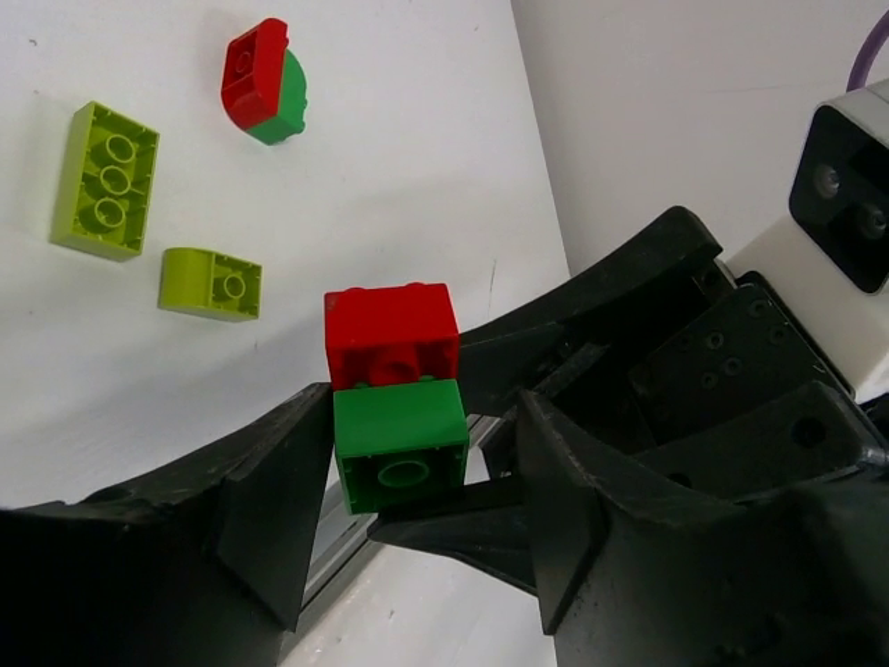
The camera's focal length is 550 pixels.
Were the wrist camera rolled upside down about its lens axis, would the yellow-green lego at [100, 216] show up to the right or left of the red lego at [386, 334]? right
If I push the yellow-green lego at [100, 216] from its right side, will it move toward the centre or away from the centre of the photo? away from the centre
Suppose the yellow-green lego at [100, 216] were placed in the red lego at [386, 334]'s spot. Would it appear larger in the camera image than it does now? yes
Is `depth(the yellow-green lego at [100, 216]) - depth(the red lego at [386, 334])` positive or negative? positive
